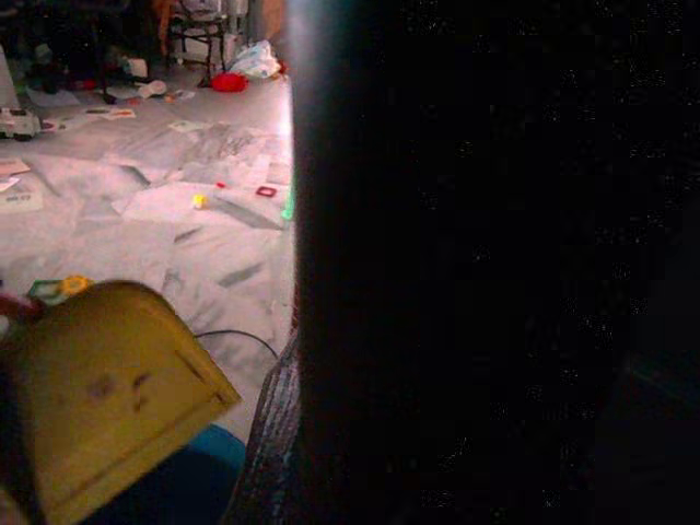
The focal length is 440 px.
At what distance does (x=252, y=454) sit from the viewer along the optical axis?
7.1cm

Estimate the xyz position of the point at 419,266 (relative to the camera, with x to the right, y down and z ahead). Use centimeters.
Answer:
(0.8, 0.1, 5.5)

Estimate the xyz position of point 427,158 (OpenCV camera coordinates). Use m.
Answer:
(0.009, -0.012, 0.051)

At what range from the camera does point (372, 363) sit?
0.059m

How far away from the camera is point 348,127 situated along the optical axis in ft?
0.159

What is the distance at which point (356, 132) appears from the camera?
0.049 metres

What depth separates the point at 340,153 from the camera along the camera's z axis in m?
0.049

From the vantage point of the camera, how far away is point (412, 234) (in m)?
0.054

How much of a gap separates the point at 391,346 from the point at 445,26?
3.8cm

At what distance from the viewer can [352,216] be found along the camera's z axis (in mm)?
52

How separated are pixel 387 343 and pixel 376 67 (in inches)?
1.32

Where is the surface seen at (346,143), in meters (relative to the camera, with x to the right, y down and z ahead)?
(-0.001, -0.013, 0.049)

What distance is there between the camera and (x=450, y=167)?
5.1cm

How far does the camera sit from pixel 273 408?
7.6cm

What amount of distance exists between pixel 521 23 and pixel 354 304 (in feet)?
0.120

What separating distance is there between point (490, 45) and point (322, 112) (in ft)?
0.064
